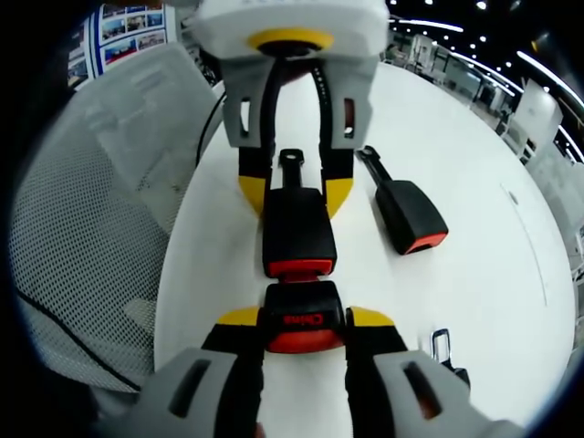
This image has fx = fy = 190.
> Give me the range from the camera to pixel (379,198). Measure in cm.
17.3 centimetres.
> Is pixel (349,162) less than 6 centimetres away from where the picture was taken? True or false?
False.
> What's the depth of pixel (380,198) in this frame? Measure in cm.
17.1 centimetres.
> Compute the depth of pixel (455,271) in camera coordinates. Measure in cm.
14.1 centimetres.
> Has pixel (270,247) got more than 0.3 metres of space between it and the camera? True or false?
False.
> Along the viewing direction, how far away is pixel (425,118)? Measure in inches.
13.8 inches.
